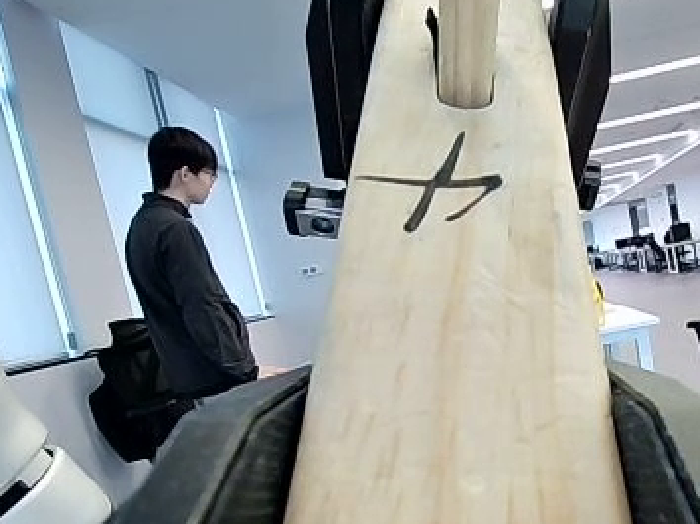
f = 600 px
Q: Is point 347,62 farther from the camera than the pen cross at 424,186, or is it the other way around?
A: Point 347,62
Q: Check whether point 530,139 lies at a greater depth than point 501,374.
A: Yes
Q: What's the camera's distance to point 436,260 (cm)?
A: 9.3 cm
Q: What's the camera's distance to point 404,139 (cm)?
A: 11.2 cm
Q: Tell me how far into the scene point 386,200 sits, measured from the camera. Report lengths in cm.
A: 10.4 cm
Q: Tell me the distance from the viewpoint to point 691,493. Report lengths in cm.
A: 5.3 cm
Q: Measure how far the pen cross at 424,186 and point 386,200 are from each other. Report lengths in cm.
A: 0.7 cm
